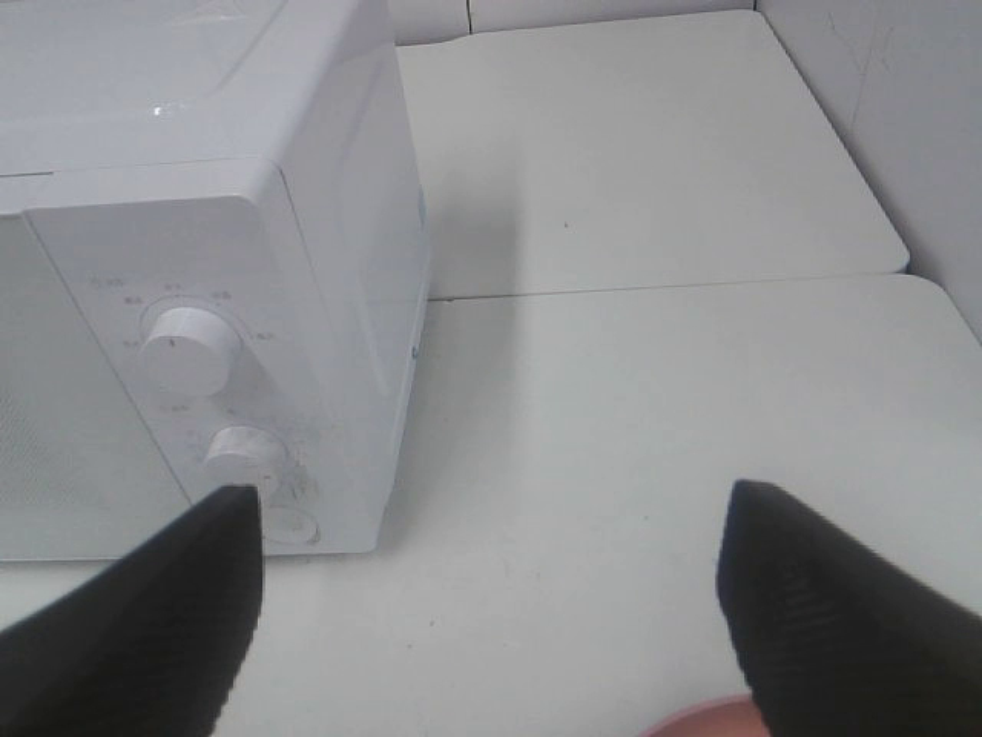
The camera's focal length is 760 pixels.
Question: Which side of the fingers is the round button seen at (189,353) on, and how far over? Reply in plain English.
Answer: About 12.1 cm left, I think.

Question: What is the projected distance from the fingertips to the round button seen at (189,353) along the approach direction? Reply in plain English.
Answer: Still 19.7 cm.

